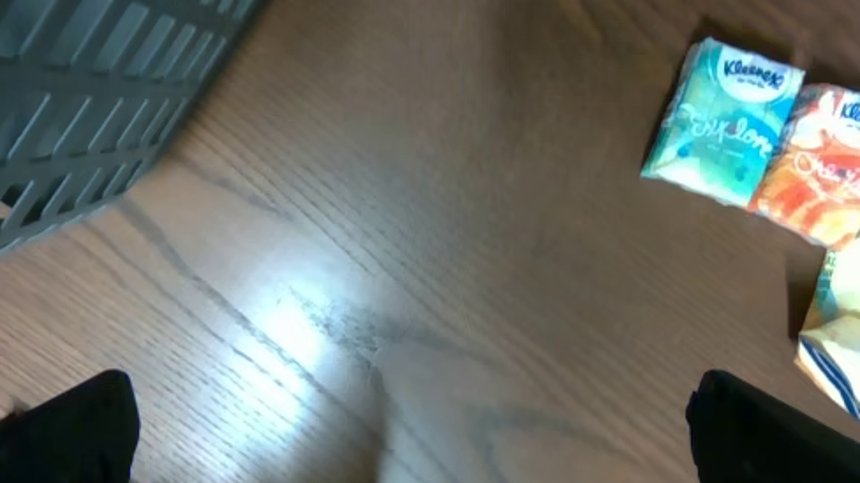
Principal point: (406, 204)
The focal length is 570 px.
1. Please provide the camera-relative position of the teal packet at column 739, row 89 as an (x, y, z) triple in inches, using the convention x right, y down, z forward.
(6.5, -2.3, 11.1)
